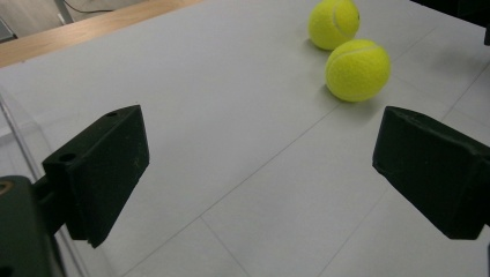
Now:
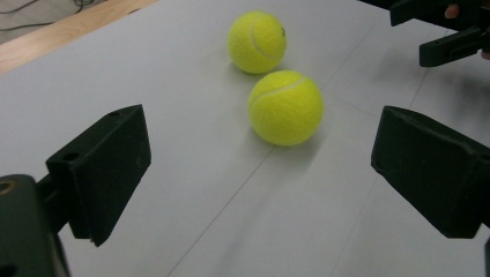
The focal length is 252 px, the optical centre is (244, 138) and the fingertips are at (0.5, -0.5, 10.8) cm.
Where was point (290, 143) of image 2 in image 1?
[357, 98]
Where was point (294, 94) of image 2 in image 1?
[370, 54]
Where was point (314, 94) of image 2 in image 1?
[386, 58]
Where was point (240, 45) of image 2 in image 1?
[322, 21]
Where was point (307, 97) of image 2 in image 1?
[380, 59]
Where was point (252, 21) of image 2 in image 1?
[335, 3]
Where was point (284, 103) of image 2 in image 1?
[361, 60]
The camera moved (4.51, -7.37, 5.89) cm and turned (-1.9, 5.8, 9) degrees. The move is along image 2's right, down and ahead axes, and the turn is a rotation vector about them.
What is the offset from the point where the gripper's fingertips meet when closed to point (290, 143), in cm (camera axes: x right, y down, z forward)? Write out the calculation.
Same point in image 1: (357, 98)
Lens distortion: small
With the camera's turn undone = (357, 98) rotated by (1.9, -5.8, -9) degrees = (320, 76)
Shift in y = 76 − 143 = -67 px
Pixels from centre = 76 − 138 = -62 px
Depth = (focal length × move down − pixels from centre × move ahead) / shift = (252 × (-7.37) − (-62) × 5.89) / (-67) = (-1857.24 − (-365.18)) / (-67) = -1492.06 / (-67) = 22.3 cm
Right of the camera = (x − centre x) × depth / focal length = (290 − 244) × 22.3 / 252 = 4.1 cm
Down from the camera = (y − centre y) × depth / focal length = (143 − 138) × 22.3 / 252 = 0.4 cm
Offset = (right, down, depth) − fingertips = (4.1, 0.4, 22.3) − (0.5, -0.5, 10.8) = (3.6, 0.9, 11.5) cm
Between the fingers? no
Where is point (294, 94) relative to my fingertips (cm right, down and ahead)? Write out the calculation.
Same point in image 1: (370, 54)
Lens distortion: small
With the camera's turn undone = (370, 54) rotated by (1.9, -5.8, -9) degrees = (326, 32)
Shift in y = 32 − 94 = -62 px
Pixels from centre = 32 − 138 = -106 px
Depth = (focal length × move down − pixels from centre × move ahead) / shift = (252 × (-7.37) − (-106) × 5.89) / (-62) = (-1857.24 − (-624.34)) / (-62) = -1232.9 / (-62) = 19.9 cm
Right of the camera = (x − centre x) × depth / focal length = (294 − 244) × 19.9 / 252 = 3.9 cm
Down from the camera = (y − centre y) × depth / focal length = (94 − 138) × 19.9 / 252 = -3.5 cm
Offset = (right, down, depth) − fingertips = (3.9, -3.5, 19.9) − (0.5, -0.5, 10.8) = (3.4, -3.0, 9.1) cm
Between the fingers? no
